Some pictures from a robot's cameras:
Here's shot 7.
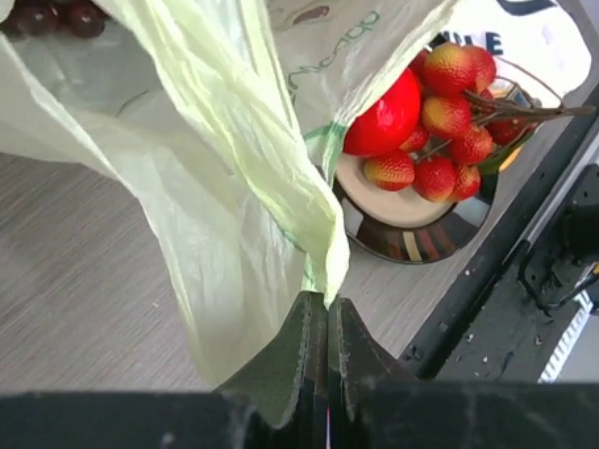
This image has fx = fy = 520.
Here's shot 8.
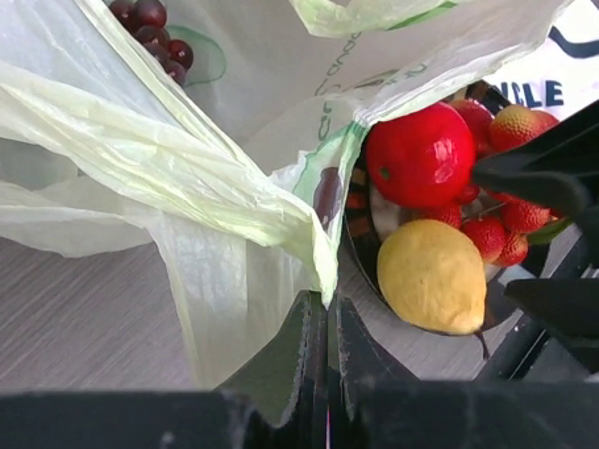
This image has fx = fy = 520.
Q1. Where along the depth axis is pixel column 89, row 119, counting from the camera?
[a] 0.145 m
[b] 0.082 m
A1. a

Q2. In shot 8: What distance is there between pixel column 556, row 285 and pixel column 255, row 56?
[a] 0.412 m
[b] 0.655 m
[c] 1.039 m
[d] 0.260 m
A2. d

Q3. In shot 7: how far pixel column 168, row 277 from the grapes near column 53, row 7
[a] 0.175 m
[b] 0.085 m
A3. a

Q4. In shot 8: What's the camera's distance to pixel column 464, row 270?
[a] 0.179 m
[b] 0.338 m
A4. b

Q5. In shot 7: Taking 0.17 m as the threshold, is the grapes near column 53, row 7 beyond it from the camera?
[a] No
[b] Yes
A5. b

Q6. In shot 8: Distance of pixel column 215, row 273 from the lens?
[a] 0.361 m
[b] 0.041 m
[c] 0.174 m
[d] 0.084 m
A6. c

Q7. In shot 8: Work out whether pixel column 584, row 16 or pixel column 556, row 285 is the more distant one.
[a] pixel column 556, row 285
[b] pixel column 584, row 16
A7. b

